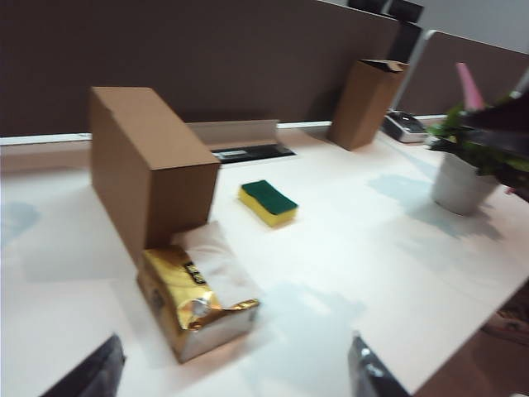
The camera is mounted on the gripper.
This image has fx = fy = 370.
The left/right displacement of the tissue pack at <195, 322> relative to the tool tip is 3.0 inches left.
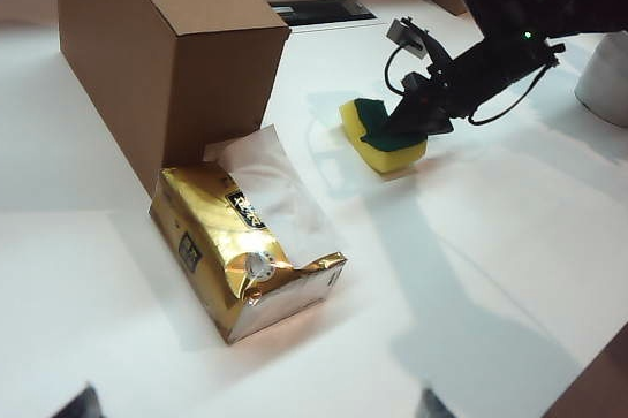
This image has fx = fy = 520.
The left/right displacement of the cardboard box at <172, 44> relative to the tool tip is 3.2 inches left.
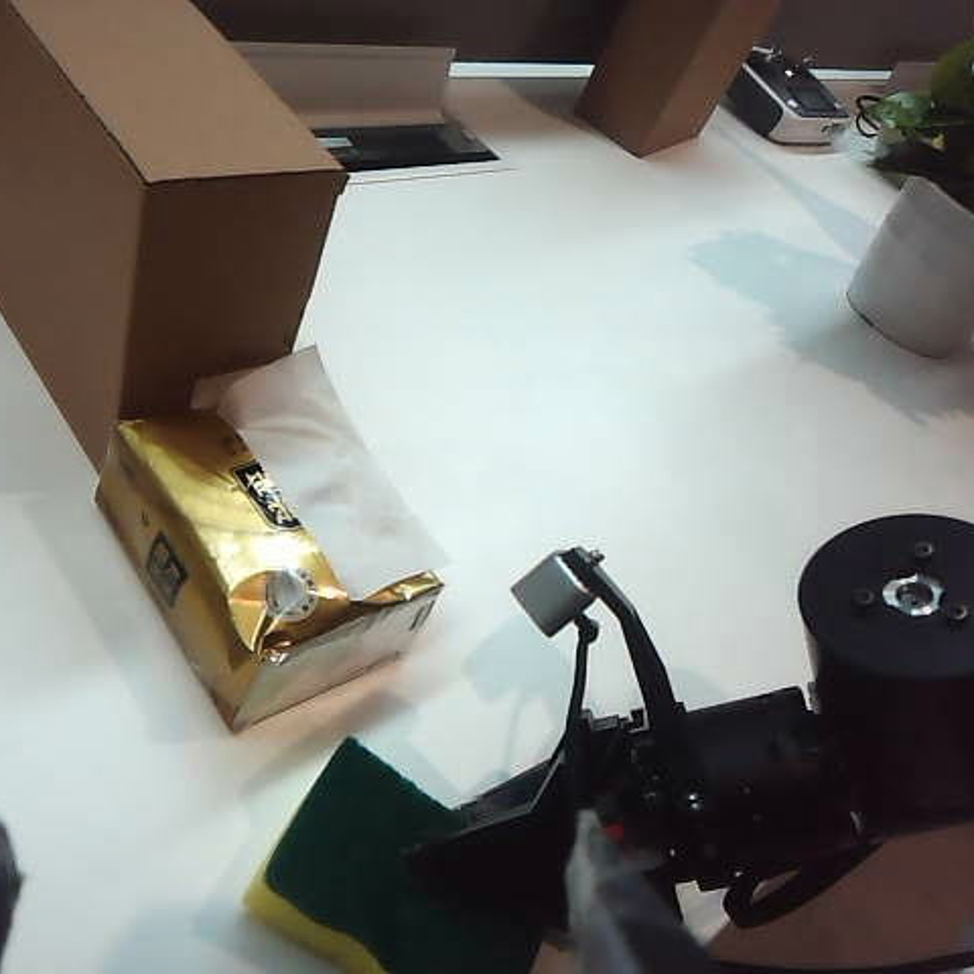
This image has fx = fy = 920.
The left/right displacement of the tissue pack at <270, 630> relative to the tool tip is 1.4 inches left.
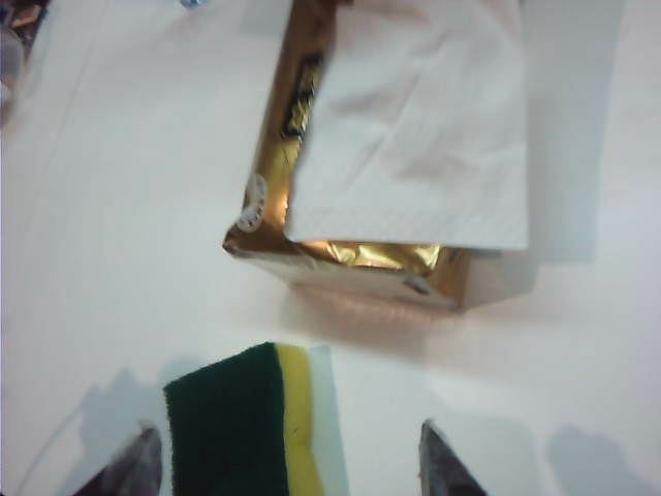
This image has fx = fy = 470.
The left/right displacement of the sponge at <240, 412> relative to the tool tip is 1.4 inches left.
